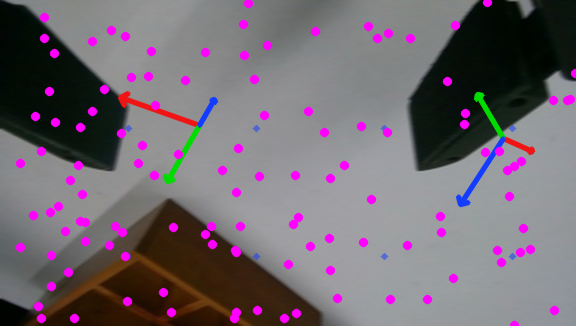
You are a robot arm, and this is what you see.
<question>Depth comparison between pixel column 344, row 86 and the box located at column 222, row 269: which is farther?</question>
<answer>box located at column 222, row 269</answer>
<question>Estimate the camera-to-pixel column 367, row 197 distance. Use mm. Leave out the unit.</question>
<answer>204</answer>
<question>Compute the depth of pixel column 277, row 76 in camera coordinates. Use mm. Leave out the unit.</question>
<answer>161</answer>
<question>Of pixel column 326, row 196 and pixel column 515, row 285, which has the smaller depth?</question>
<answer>pixel column 326, row 196</answer>
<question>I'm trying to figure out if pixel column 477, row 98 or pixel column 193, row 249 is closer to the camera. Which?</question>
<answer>pixel column 477, row 98</answer>
